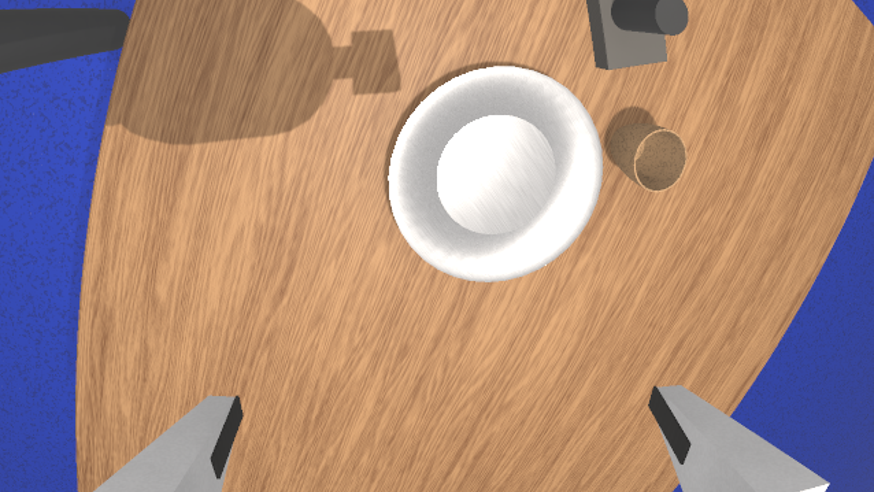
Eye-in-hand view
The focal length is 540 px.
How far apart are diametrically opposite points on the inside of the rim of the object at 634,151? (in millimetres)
44 millimeters

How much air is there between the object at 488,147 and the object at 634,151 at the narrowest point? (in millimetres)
10 millimeters

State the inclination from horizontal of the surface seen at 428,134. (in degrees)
12 degrees

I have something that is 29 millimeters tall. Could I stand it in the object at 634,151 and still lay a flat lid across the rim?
yes

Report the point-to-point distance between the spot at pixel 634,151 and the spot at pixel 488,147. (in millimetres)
105 millimeters

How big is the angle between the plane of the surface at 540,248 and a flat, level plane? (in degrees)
11 degrees

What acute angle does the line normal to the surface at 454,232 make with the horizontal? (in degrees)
65 degrees

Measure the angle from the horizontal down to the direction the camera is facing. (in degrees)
64 degrees

